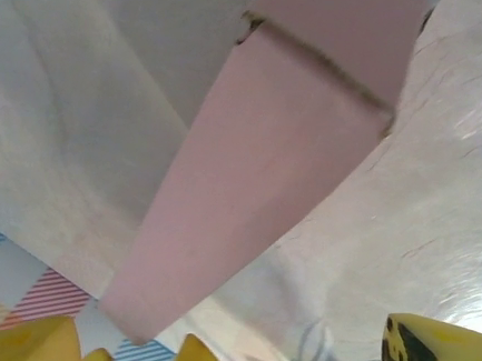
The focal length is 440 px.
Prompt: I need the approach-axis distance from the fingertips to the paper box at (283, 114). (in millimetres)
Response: 7 millimetres

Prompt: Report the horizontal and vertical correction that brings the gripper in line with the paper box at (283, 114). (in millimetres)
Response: 9 millimetres to the right, 47 millimetres up

